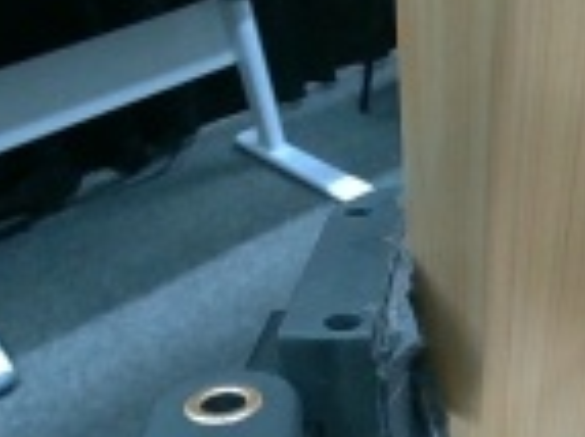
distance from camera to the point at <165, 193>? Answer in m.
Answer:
Roughly 2.15 metres.
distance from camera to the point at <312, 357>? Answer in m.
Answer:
Roughly 0.08 metres.
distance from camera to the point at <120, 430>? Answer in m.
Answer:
Roughly 1.49 metres.
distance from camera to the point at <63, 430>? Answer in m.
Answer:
Roughly 1.52 metres.
